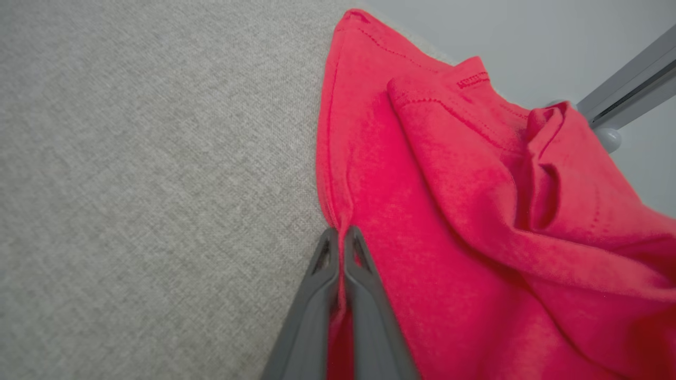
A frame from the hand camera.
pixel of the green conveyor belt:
Not visible.
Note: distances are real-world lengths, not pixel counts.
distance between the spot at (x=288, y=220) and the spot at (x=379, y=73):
4.0 inches.
